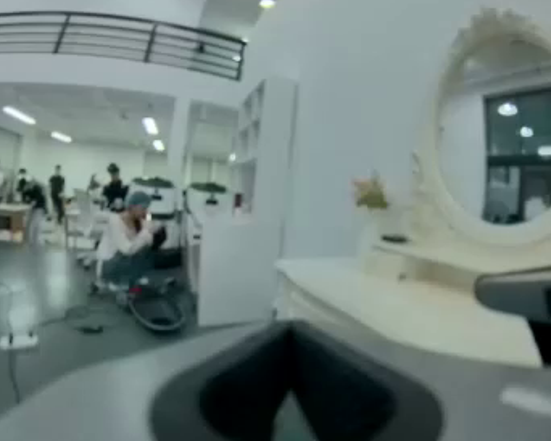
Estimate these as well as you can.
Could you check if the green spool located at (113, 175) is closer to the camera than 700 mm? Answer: no green spool in this image
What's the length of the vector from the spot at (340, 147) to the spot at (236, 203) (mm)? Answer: 1240 mm
